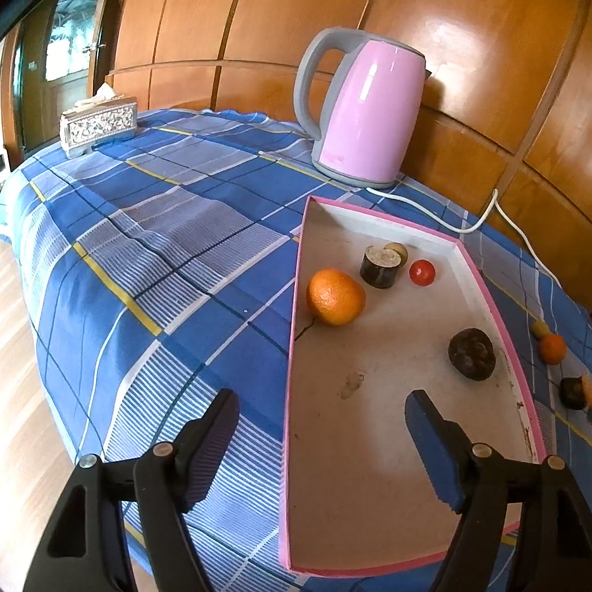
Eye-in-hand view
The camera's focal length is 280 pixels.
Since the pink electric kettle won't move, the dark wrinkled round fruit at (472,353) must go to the left in the image to meet it.
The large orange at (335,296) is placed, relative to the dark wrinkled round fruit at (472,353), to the left in this shot.
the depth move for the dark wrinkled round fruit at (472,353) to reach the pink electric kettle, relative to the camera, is farther
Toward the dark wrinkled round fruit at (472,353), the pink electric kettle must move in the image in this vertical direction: down.
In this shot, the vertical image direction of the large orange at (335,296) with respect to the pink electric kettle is down.
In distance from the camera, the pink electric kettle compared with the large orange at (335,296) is farther.
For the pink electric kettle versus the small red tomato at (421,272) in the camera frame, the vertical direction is up.
